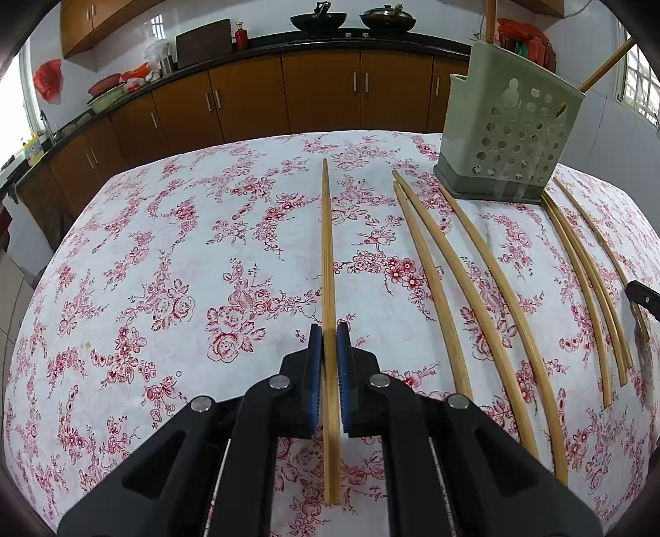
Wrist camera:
(1) Would you say point column 320, row 315 or point column 439, row 418 is farther from the camera?
[A] point column 439, row 418 [B] point column 320, row 315
Solution: B
(2) Determine the distance from point column 396, row 179 to point column 430, row 111.
[A] 210.2 centimeters [B] 127.3 centimeters
Solution: B
(3) How far from the camera would you say point column 210, row 86 is?
[A] 54.6 centimeters [B] 94.6 centimeters
Solution: B
